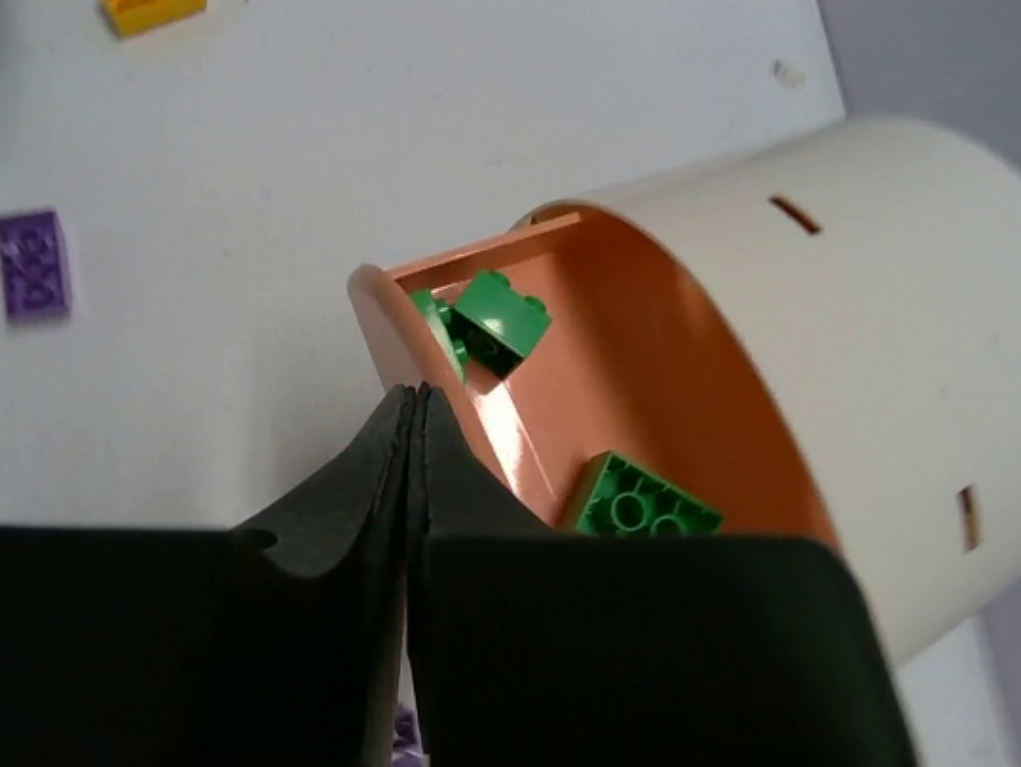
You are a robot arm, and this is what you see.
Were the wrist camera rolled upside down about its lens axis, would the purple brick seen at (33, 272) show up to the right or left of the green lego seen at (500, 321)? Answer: right
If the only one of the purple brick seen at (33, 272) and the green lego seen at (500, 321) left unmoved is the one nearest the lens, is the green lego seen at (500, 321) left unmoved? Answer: yes
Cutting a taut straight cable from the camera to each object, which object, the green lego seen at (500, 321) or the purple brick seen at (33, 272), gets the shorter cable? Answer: the green lego
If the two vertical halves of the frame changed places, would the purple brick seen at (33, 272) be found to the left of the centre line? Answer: no
